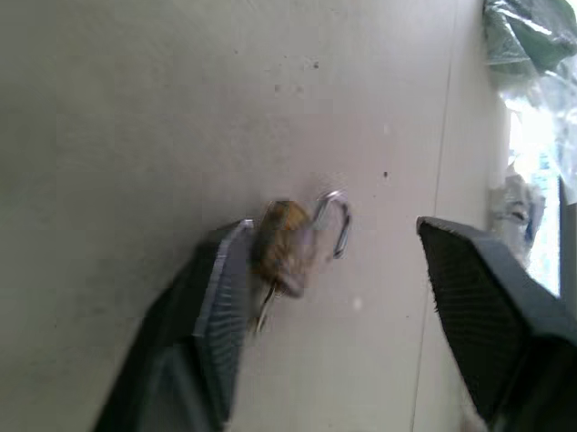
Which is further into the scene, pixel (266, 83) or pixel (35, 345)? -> My answer is pixel (266, 83).
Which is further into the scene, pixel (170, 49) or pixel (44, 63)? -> My answer is pixel (170, 49).
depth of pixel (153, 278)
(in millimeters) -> About 87 mm.
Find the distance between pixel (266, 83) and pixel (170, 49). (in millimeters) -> 39 mm
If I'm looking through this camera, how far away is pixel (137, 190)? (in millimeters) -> Somewhere near 86 mm.
